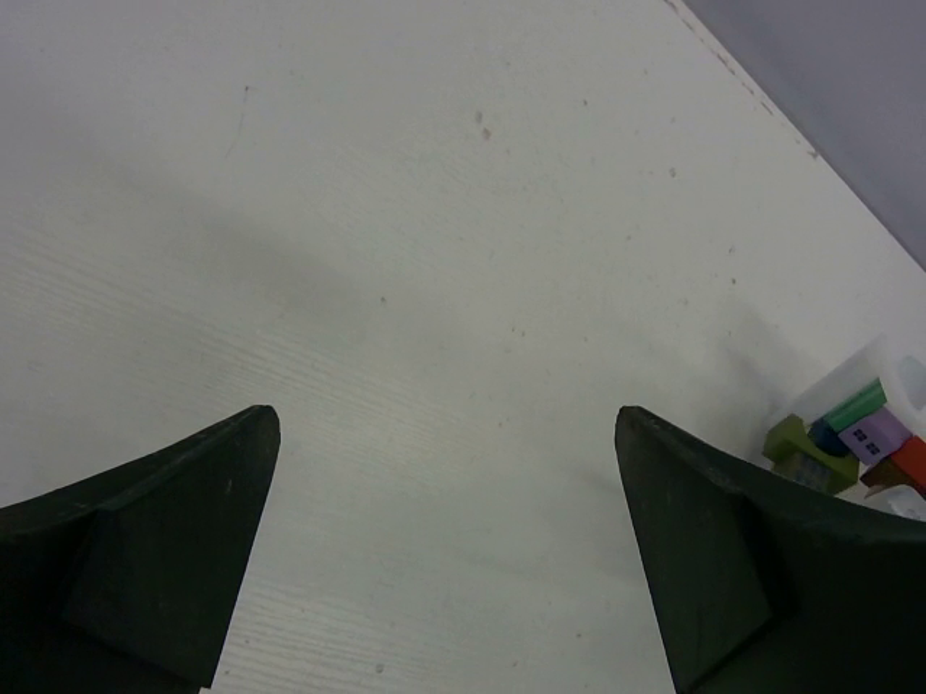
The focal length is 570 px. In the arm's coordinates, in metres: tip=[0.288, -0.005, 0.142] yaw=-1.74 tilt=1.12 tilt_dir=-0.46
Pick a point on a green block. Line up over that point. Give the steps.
Green block: pixel (841, 415)
Spot straight below the gripper: (296, 453)
Error right in the image ≈ 0.373 m
Error up in the image ≈ 0.030 m
Image right, in the arm's axes = (cos(yaw), sin(yaw)) = (cos(-1.74), sin(-1.74)) = (-0.168, -0.986)
Image up, in the arm's axes = (-sin(yaw), cos(yaw)) = (0.986, -0.168)
Move = error right × image right + error up × image up = 0.373 × (-0.168, -0.986) + 0.030 × (0.986, -0.168) = (-0.033, -0.373) m
New position = tip + move = (0.288, -0.005) + (-0.033, -0.373) = (0.255, -0.378) m
Distance to move = √((-0.033)² + (-0.373)²) = 0.374 m
Already lined up (within 0.02 m)? 0.374 ≥ 0.02, so no
